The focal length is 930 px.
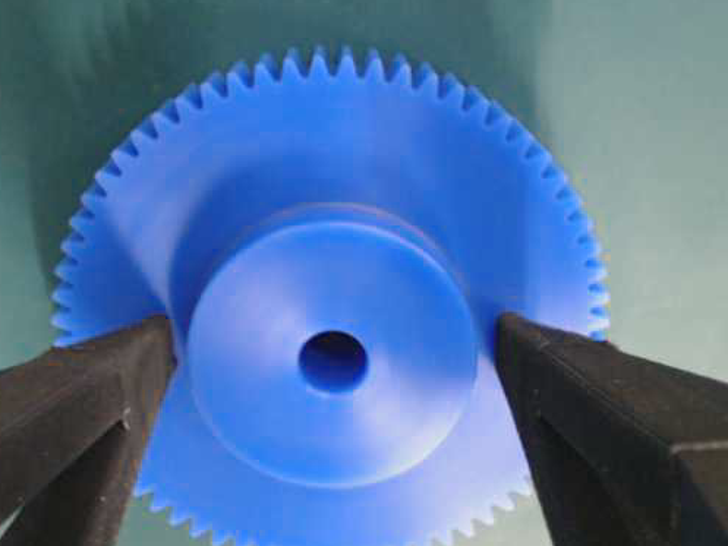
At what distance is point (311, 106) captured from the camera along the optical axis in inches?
6.11

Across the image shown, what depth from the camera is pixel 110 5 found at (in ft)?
0.549

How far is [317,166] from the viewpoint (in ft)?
0.518

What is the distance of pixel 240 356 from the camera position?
0.525 ft

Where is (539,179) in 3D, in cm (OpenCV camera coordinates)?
(3.0, -1.6, 16.1)

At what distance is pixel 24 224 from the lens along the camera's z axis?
0.181 meters

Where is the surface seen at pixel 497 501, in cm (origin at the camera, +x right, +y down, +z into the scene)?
(2.5, 4.3, 17.6)

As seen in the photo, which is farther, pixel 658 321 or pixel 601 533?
pixel 658 321

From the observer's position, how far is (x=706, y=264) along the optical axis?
0.188m

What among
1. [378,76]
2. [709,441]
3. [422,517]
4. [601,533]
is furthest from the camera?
[422,517]

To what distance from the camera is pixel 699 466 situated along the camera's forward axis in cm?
9.2

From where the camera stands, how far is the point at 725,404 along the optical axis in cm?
10.8

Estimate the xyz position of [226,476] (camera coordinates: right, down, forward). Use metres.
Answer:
(-0.026, 0.038, 0.175)

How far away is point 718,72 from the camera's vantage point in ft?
0.573

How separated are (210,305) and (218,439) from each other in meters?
0.026

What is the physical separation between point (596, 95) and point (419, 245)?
49 millimetres

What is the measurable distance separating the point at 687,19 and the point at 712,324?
62 millimetres

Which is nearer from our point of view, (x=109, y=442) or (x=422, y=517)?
(x=109, y=442)

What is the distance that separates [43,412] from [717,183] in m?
0.132

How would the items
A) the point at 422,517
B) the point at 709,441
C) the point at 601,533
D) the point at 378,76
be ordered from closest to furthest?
1. the point at 709,441
2. the point at 601,533
3. the point at 378,76
4. the point at 422,517

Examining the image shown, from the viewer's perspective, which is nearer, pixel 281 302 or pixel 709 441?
pixel 709 441
